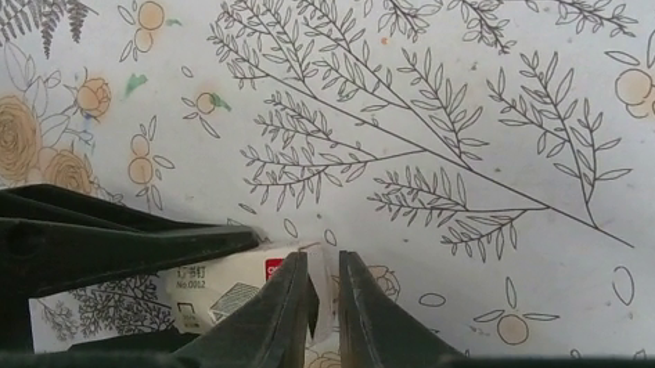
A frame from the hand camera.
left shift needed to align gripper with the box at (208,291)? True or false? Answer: True
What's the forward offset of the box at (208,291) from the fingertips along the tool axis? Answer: 1.1 cm
